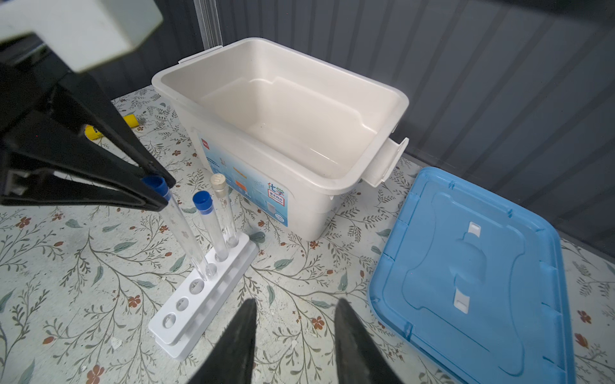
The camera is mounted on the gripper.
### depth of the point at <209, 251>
29.0 cm or so.

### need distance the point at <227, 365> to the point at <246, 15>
That's roughly 76.1 cm.

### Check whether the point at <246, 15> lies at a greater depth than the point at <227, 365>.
Yep.

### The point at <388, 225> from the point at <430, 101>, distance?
Around 26.3 cm, point to point.

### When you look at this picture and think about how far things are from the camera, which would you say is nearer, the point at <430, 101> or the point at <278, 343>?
The nearer one is the point at <278, 343>.

